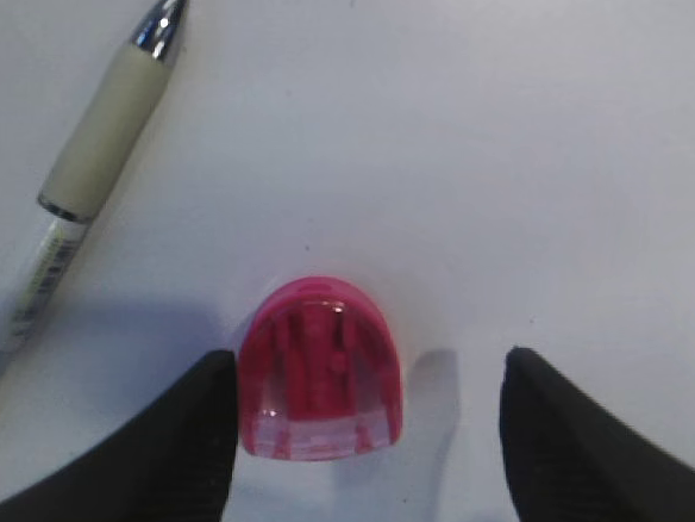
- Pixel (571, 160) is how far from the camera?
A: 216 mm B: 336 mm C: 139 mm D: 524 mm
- C
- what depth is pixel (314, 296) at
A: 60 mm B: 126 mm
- B
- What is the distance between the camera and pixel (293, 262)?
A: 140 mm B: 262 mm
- A
